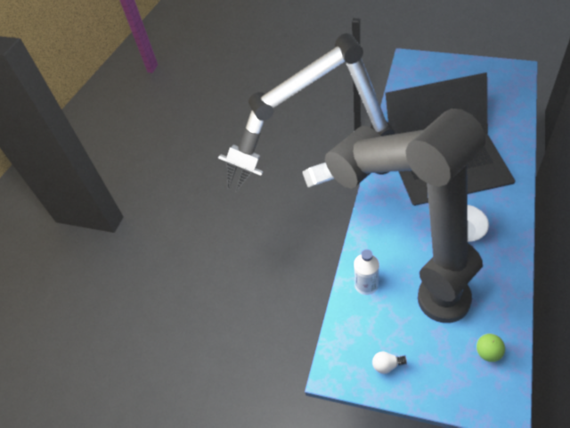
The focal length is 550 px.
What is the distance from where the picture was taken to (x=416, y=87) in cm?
169.7

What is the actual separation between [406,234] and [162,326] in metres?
1.34

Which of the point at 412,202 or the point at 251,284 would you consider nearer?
the point at 412,202

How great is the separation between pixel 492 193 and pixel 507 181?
0.212ft

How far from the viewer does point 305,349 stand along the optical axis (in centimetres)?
232.9

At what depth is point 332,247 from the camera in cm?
263.1

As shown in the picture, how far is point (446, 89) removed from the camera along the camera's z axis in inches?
67.30

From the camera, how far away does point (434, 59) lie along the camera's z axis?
6.807ft

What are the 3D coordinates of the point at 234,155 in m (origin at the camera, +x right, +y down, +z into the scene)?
(-0.140, -0.163, 1.539)

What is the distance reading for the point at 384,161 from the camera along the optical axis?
3.901 feet

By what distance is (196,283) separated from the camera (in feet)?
8.52

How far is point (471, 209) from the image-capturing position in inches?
62.69

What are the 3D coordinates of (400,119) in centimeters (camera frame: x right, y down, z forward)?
(37.0, -30.1, 173.7)

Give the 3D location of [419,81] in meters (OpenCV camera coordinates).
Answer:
(0.501, -0.491, 2.005)

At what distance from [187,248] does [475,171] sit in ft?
5.00

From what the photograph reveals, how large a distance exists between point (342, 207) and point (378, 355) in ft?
4.88

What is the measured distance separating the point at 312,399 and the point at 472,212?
3.476 feet

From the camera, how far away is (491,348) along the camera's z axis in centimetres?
129.7

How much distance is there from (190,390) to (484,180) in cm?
144.4
